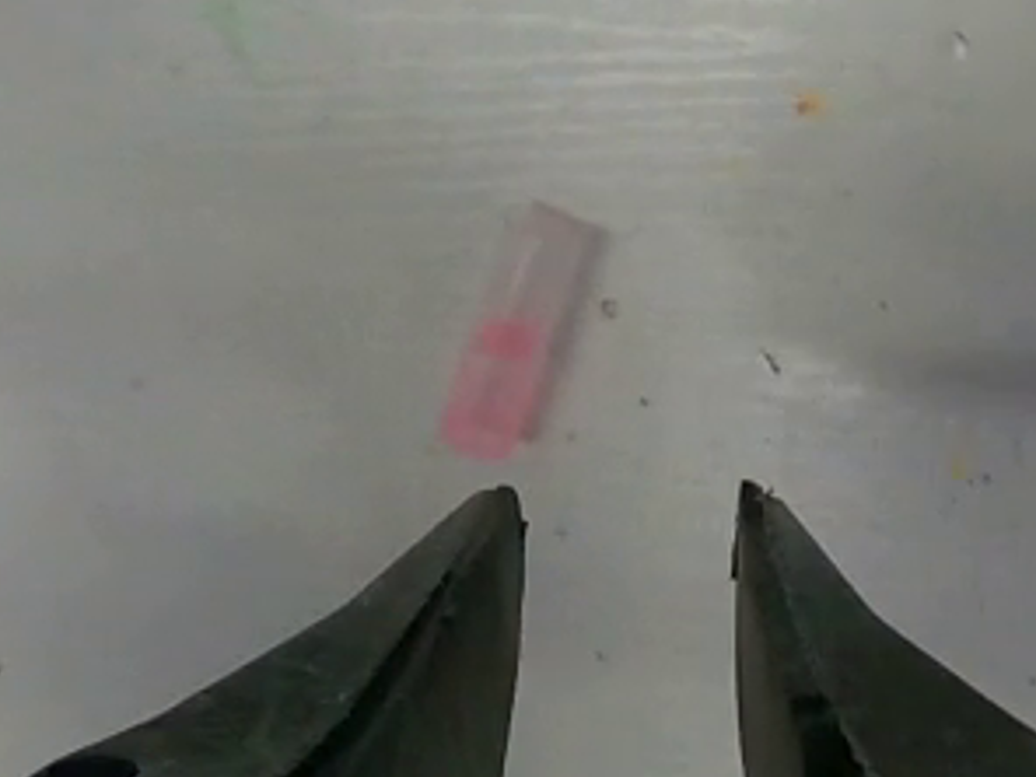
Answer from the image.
What's the distance from my viewpoint to the pale pinkish pen cap?
[1] 10 centimetres
[2] 5 centimetres
[3] 2 centimetres
[4] 21 centimetres
-> 4
would the pale pinkish pen cap be more than 3 centimetres across
[1] Yes
[2] No
-> 2
